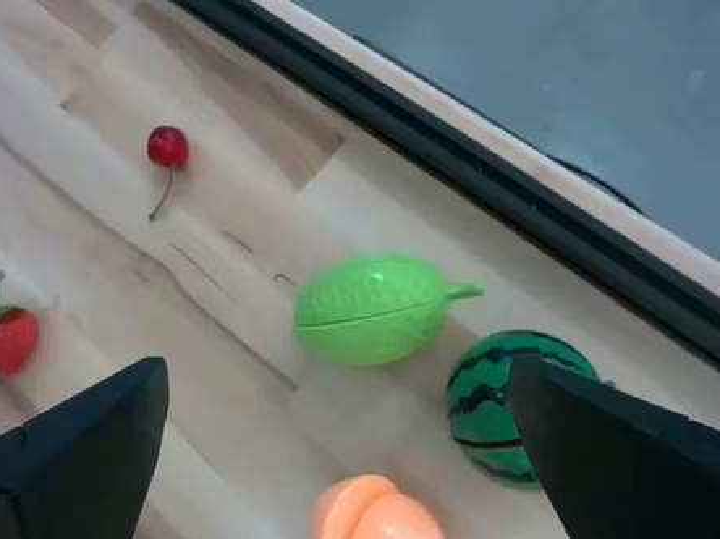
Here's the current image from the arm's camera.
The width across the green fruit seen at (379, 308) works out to 6.6 centimetres.
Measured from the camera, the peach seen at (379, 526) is 20.3 centimetres away.
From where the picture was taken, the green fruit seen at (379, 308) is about 21.9 centimetres away.
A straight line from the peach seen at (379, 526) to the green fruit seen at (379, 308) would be 8.5 centimetres long.
